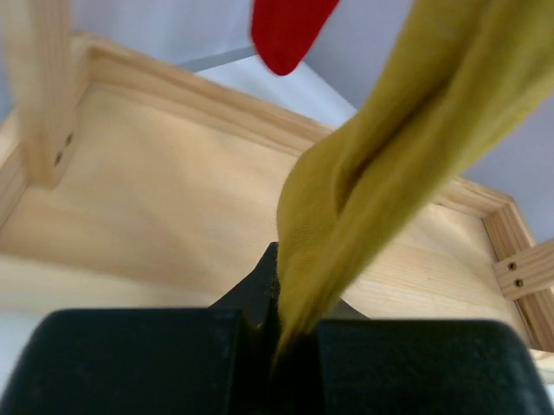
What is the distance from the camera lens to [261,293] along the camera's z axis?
9.0 centimetres

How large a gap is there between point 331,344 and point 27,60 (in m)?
0.22

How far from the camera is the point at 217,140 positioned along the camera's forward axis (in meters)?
0.36

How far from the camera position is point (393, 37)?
0.51m

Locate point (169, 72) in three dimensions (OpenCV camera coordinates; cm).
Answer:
(-10.9, -13.2, 32.6)

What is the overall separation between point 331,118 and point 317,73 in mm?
155

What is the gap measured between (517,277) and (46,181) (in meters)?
0.51

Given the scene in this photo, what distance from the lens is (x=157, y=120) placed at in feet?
1.11

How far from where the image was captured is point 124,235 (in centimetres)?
26.2

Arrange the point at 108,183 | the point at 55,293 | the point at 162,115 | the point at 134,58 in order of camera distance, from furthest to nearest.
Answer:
the point at 162,115
the point at 134,58
the point at 108,183
the point at 55,293

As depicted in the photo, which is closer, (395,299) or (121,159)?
(121,159)

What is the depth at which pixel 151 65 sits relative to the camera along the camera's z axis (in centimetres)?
32.0

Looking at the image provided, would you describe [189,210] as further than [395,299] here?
No

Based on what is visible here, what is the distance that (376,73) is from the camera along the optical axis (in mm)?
544

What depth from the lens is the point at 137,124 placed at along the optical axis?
32.6 centimetres

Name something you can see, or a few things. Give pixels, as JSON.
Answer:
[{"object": "hanging mustard-yellow fabric sock", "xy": [389, 156]}]

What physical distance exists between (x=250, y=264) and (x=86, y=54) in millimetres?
237

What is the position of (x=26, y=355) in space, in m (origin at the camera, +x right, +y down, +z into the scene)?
(-0.025, 0.014, 0.033)
